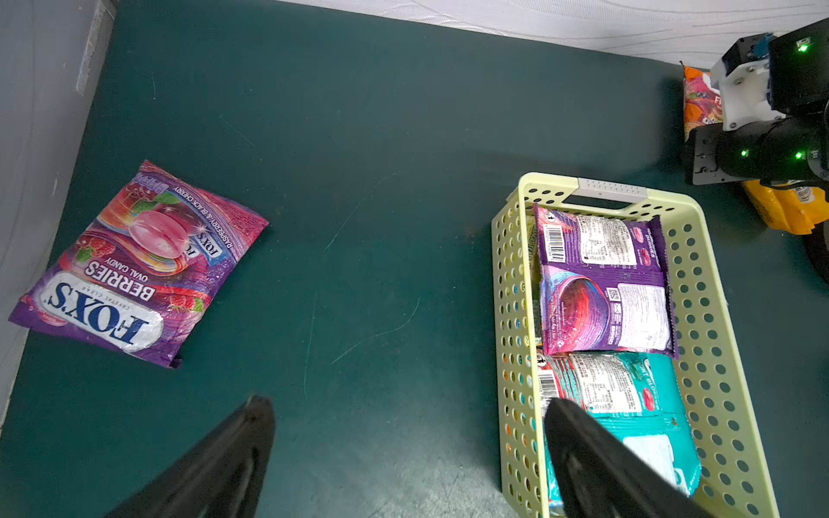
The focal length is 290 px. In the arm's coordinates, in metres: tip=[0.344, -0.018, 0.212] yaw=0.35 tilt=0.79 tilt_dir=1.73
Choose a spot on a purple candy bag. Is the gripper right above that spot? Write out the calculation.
Purple candy bag: pixel (125, 294)
Where the gripper would land: (372, 370)
Offset right in the picture ≈ -0.209 m
Offset up in the picture ≈ 0.061 m
Picture right, in the arm's axes = (cos(yaw), sin(yaw)) = (cos(0.35), sin(0.35)) = (0.939, 0.343)
Picture up, in the arm's axes = (-sin(yaw), cos(yaw)) = (-0.343, 0.939)
Move = offset right * picture right + offset up * picture up = -0.209 * (0.939, 0.343) + 0.061 * (-0.343, 0.939) = (-0.217, -0.014) m
Goal = tip + move = (0.344, -0.018) + (-0.217, -0.014) = (0.127, -0.032) m
Distance to move = sqrt((-0.217)^2 + (-0.014)^2) = 0.217 m
Lined up (within 0.02 m)? 0.217 >= 0.02, so no
